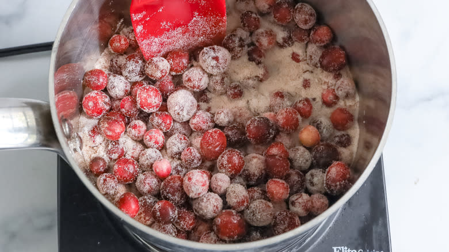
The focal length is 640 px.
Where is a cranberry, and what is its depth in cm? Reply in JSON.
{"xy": [229, 225], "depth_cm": 31.2}
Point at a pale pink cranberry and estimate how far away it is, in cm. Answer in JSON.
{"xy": [259, 213], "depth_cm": 31.9}
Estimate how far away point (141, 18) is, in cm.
35.3
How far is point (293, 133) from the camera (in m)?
0.356
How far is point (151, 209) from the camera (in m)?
0.326
